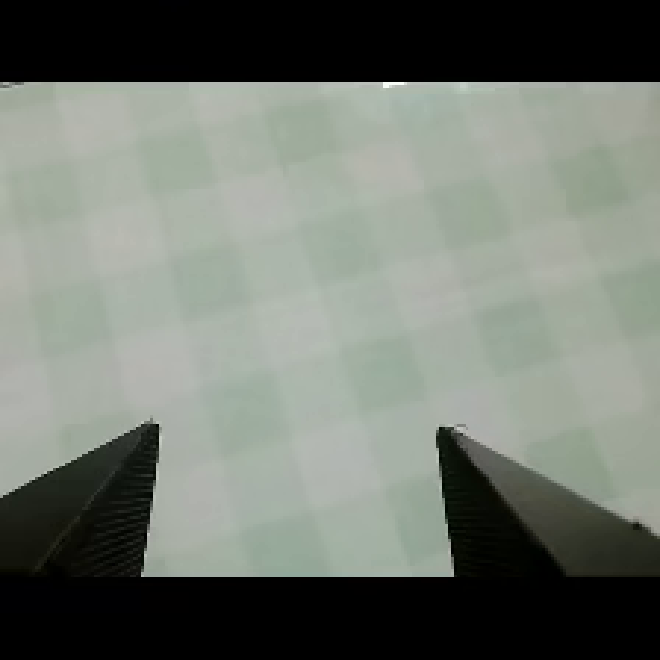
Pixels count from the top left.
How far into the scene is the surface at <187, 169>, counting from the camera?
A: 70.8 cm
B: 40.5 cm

B

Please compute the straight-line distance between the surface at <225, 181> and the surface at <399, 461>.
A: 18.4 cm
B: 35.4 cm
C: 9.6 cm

A

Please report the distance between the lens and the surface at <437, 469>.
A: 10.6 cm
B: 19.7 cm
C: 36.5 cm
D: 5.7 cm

C

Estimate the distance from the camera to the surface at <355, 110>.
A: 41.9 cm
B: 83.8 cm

A

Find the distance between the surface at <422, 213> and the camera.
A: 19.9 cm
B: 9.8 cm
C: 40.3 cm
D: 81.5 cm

C

